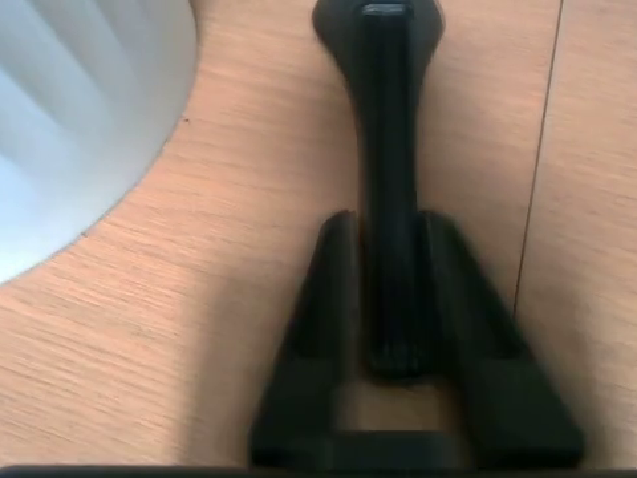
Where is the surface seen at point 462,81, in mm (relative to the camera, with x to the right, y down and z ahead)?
(51, -55, 148)

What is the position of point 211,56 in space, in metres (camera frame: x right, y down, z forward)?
(-0.040, -0.068, 0.166)

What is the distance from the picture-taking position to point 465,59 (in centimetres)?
15.1

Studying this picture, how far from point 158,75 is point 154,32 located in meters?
0.01

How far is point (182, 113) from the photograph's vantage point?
16.2cm

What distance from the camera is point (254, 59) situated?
164 millimetres

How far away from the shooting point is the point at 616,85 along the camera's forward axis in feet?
0.45

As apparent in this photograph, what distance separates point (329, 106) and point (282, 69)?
24 millimetres

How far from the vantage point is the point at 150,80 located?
0.15m

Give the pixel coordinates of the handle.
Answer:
(382, 158)

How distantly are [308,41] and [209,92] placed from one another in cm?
4.1

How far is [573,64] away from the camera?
142 mm

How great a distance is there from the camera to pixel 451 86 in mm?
148

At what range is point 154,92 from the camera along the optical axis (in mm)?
157

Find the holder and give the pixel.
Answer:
(25, 133)
